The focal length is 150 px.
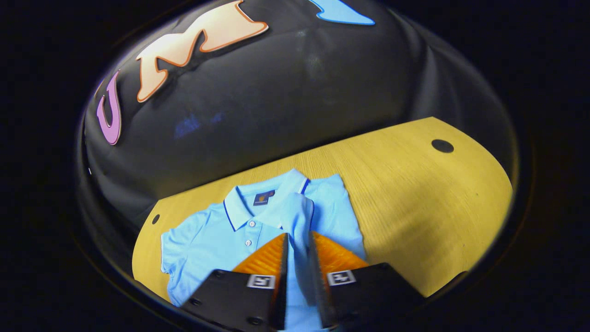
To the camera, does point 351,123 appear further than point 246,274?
Yes

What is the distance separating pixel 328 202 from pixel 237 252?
15.0 centimetres

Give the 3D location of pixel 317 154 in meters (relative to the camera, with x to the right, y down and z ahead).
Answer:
(0.046, -0.038, 0.307)

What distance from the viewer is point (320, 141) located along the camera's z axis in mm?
330

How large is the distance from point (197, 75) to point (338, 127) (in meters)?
0.338

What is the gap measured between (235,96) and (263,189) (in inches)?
8.48

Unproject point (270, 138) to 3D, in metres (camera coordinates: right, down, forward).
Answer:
(-0.054, -0.078, 0.307)

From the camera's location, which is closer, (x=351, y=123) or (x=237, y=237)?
(x=237, y=237)

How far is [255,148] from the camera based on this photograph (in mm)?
318

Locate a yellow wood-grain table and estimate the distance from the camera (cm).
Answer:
(414, 207), 13.1 cm

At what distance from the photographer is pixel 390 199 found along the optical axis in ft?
0.514

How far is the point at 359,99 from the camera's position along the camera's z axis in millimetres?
273

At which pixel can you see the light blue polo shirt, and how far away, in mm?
(216,234), 197 mm

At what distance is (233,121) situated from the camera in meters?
0.270

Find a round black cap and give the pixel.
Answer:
[442, 146]

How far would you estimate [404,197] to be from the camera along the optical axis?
0.150m

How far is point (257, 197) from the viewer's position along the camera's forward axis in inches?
10.22

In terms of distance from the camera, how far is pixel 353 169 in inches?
9.06

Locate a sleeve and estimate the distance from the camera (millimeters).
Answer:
(298, 216), 154 millimeters

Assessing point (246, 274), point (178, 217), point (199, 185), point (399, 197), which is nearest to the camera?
point (246, 274)

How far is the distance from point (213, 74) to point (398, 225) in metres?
0.404
